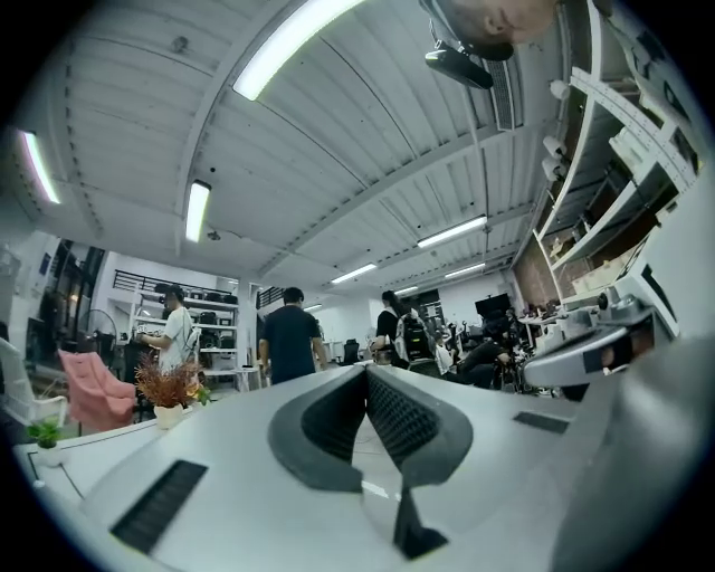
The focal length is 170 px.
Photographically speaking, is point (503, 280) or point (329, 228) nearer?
point (329, 228)

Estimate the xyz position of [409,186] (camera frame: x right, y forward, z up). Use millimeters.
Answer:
(635, 2054, 1326)

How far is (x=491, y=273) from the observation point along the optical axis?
4.180 metres

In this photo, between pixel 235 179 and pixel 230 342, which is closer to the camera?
pixel 235 179

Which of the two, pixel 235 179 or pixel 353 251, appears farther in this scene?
pixel 353 251

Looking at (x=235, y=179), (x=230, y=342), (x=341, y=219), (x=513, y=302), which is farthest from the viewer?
(x=513, y=302)

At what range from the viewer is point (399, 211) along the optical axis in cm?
254.8

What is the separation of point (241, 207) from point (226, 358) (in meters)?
2.783

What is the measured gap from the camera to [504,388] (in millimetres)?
1502

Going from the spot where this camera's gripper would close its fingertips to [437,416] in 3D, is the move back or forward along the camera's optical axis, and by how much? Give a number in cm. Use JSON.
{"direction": "back", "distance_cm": 5.4}

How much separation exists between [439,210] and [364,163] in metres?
1.571

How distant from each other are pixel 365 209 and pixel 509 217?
284.2 centimetres

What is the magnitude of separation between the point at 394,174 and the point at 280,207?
1.581 meters

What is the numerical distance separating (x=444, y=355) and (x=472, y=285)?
285.3cm

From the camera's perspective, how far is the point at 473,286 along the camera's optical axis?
14.249 feet

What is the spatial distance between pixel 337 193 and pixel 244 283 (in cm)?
306.7

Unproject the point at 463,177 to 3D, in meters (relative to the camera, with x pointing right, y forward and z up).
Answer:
(1.392, 1.901, 1.480)

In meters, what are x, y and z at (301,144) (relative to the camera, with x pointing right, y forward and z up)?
(-0.614, 1.347, 1.393)

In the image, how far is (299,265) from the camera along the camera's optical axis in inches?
150.25

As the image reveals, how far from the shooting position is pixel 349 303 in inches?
196.56

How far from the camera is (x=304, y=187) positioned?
6.149 ft

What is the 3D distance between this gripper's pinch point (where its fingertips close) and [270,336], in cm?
158.4

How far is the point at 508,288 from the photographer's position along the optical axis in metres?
4.132

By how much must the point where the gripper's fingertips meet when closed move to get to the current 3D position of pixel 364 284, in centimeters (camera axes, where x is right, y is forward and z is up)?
(5.9, 482.1, 3.5)

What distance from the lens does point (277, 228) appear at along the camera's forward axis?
8.274 feet

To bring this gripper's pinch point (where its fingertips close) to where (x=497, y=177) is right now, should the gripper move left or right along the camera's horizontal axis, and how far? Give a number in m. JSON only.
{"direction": "right", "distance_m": 2.000}

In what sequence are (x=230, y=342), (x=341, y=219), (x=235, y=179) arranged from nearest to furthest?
(x=235, y=179)
(x=341, y=219)
(x=230, y=342)
